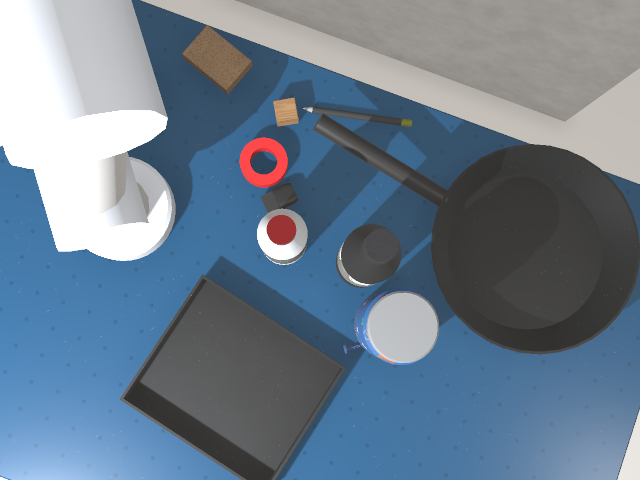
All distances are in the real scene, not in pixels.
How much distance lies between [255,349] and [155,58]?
0.370 m

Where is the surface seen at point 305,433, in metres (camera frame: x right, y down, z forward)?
(-0.017, 0.224, 0.889)

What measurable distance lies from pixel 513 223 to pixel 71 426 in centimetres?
56.9

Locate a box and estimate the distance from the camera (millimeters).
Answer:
(217, 59), 908 millimeters

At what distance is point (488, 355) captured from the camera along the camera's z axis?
90.4 centimetres

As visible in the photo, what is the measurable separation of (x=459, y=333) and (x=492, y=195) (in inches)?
6.67

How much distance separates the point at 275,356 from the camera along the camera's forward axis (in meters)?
0.894

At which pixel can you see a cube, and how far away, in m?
[286, 111], 0.899 m

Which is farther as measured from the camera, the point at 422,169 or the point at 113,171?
the point at 422,169

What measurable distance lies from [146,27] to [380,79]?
0.928 meters

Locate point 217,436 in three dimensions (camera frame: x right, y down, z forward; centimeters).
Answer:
(-11.8, 22.6, 88.3)

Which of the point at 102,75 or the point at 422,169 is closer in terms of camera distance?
the point at 102,75

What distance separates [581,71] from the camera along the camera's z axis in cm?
149.4

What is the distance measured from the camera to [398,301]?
764 millimetres

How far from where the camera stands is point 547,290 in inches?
35.78

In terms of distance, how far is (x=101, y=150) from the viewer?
45.9cm

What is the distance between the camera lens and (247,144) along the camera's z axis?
2.954 feet

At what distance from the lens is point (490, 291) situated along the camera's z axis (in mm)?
907

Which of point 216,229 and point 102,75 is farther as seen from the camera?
point 216,229
